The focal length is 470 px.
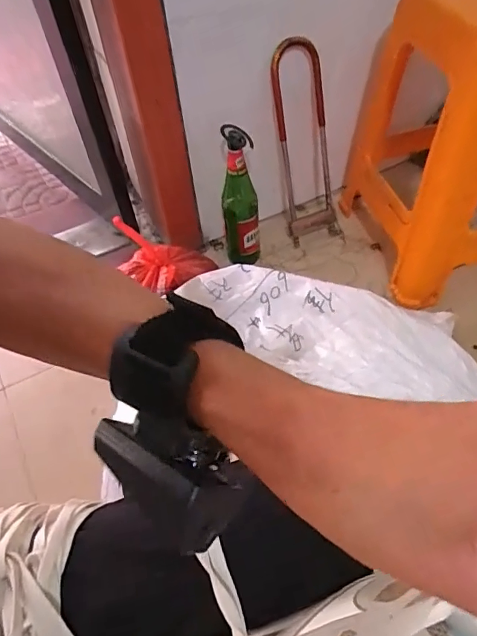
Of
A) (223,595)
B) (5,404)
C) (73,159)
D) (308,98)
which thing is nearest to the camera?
(223,595)

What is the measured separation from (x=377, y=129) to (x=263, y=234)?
327 millimetres

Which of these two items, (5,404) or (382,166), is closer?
(5,404)

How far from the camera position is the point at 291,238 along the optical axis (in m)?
1.038

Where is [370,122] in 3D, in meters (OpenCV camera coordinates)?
(0.286, -0.422, 1.006)

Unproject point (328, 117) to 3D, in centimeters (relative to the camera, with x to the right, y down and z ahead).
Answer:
(23.5, -52.2, 121.8)

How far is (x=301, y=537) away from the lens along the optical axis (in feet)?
0.909

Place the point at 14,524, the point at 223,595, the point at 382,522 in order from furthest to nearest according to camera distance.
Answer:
the point at 14,524 → the point at 223,595 → the point at 382,522

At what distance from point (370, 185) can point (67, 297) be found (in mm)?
990

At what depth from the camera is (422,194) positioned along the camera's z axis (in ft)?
2.625

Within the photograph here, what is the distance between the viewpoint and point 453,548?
0.438ft

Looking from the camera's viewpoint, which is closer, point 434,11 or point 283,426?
point 283,426

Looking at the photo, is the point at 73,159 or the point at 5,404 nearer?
the point at 5,404

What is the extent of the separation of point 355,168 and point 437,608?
0.993m

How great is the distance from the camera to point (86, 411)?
0.804 m

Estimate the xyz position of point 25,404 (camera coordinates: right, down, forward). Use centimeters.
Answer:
(-36.5, 15.0, 81.7)

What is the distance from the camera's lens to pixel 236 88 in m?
0.900

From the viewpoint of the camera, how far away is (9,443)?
0.796 m

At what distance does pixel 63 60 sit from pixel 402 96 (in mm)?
764

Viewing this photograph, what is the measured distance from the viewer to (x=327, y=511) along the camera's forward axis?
0.146 meters

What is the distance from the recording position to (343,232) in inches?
41.13

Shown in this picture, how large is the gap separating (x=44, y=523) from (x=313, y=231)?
849 millimetres

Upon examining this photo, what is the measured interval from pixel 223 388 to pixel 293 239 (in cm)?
91.1
